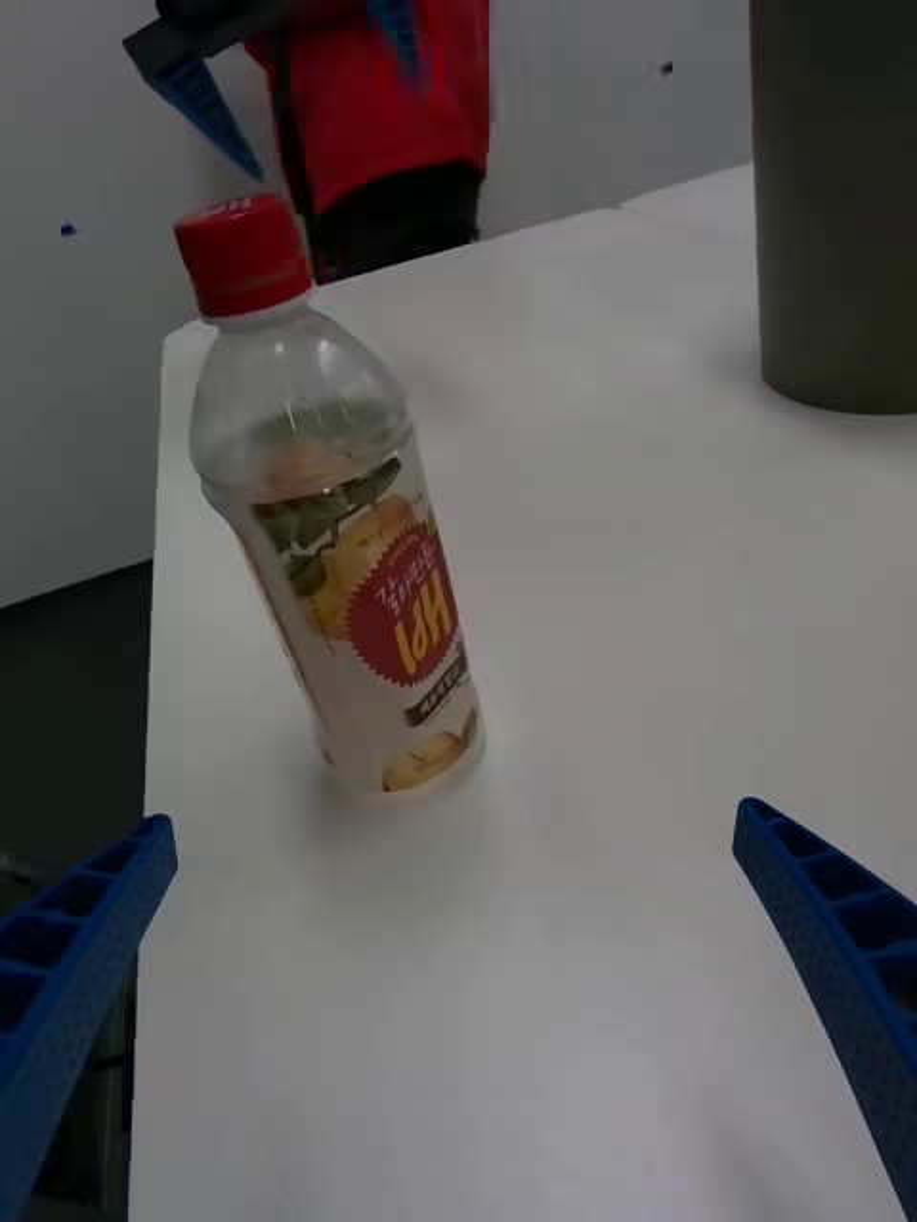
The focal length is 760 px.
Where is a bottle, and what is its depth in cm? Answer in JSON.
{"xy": [319, 468], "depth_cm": 20.2}
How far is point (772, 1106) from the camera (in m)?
0.19
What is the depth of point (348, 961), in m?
0.24
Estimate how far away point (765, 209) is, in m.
0.44
